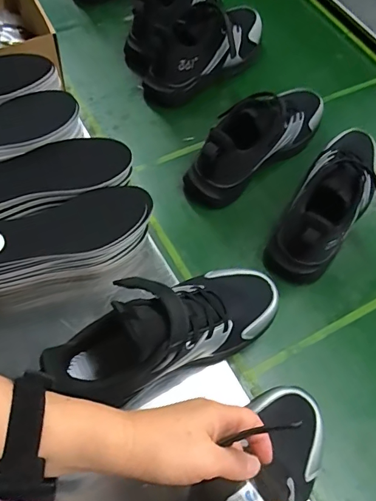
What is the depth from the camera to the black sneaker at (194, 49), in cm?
70.3
